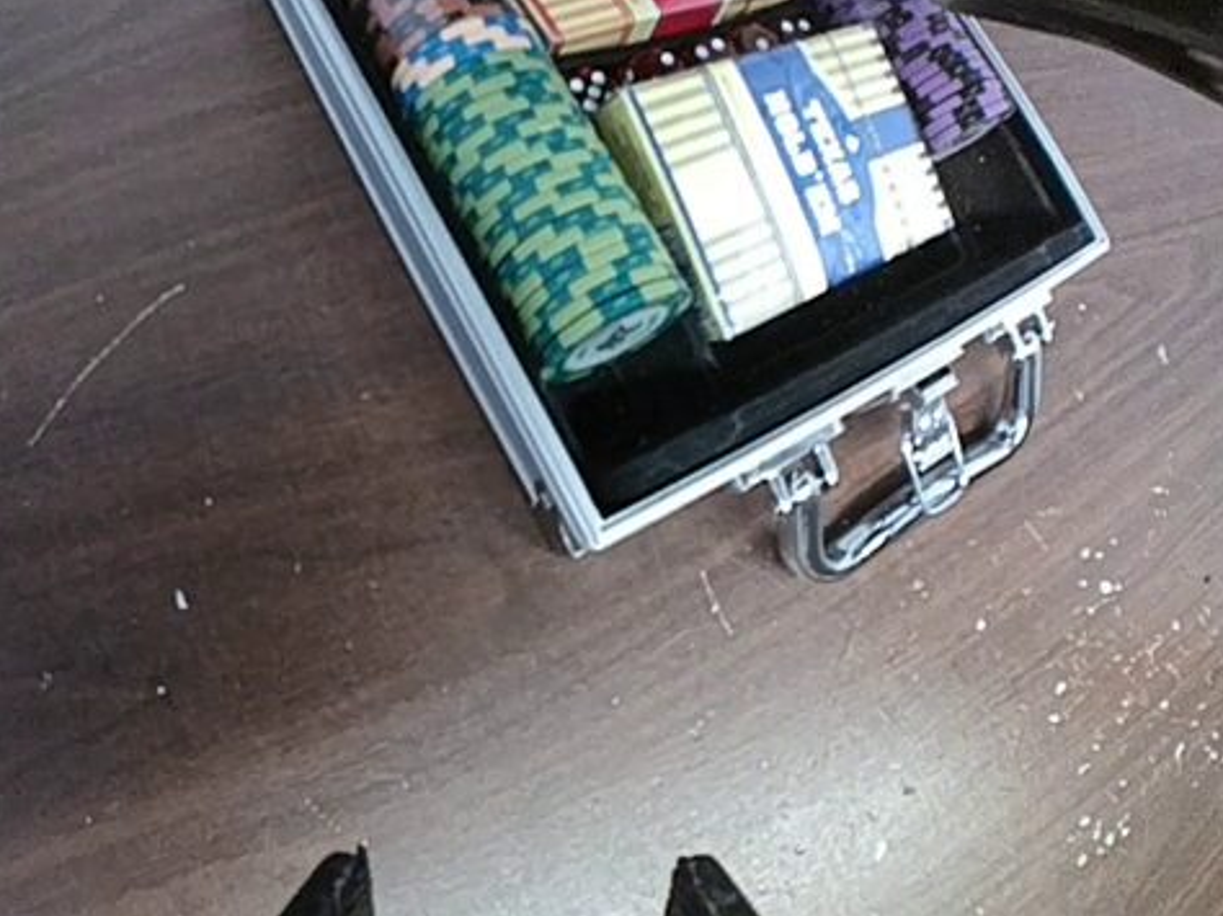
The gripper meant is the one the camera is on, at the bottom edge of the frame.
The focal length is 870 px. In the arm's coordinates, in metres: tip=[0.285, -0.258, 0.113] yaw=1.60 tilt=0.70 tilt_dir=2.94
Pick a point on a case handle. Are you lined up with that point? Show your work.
Case handle: at (937, 463)
Going straight down, the gripper lands at: (431, 784)
Error right in the image: about 0.133 m
Error up in the image: about 0.080 m
Image right, in the arm's axes = (cos(yaw), sin(yaw)) = (cos(1.60), sin(1.60)) = (-0.029, 1.000)
Image up, in the arm's axes = (-sin(yaw), cos(yaw)) = (-1.000, -0.029)
Move = error right * image right + error up * image up = 0.133 * (-0.029, 1.000) + 0.080 * (-1.000, -0.029) = (-0.084, 0.131) m
Goal = tip + move = (0.285, -0.258) + (-0.084, 0.131) = (0.201, -0.127) m
Distance to move = sqrt((-0.084)^2 + 0.131^2) = 0.156 m
Lined up (within 0.02 m)? 0.156 >= 0.02, so no
